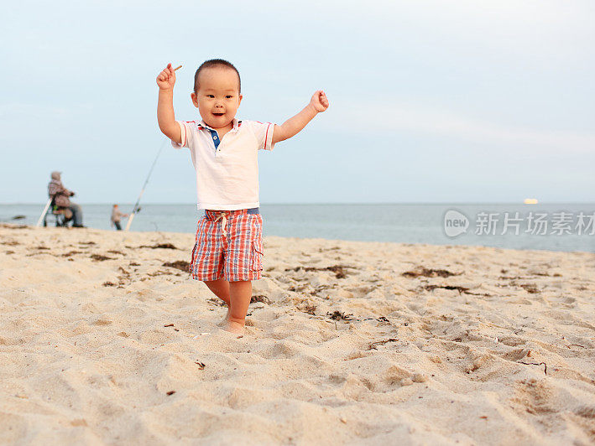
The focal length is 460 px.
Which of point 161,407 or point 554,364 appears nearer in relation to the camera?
point 161,407

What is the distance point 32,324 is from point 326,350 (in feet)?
5.61

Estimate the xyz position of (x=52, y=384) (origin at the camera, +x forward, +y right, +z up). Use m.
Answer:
(1.78, -0.94, -0.62)

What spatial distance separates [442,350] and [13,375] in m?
1.99

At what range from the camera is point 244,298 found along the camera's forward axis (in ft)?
8.89

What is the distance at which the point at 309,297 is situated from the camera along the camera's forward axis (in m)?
3.70

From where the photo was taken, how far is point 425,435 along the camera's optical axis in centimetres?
144

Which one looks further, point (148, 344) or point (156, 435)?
point (148, 344)

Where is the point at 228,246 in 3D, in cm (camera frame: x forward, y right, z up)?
(269, -40, -13)

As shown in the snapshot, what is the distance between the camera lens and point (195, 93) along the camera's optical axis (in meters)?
2.70

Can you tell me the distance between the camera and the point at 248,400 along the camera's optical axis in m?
1.70

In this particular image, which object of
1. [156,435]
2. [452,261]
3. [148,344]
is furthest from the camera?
[452,261]

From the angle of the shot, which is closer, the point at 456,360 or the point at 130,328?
the point at 456,360

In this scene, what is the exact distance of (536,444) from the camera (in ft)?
4.71

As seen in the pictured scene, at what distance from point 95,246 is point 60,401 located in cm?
530

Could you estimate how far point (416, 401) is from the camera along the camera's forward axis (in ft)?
5.75

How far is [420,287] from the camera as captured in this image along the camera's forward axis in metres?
4.27

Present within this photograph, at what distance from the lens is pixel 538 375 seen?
1947mm

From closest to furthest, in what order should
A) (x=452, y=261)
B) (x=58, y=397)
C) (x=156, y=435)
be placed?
(x=156, y=435), (x=58, y=397), (x=452, y=261)

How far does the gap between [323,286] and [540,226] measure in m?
17.6

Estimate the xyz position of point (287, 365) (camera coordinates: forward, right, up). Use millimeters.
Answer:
(2101, -46, -643)

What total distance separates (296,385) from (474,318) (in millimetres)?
1737

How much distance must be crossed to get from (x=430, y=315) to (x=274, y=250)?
398cm
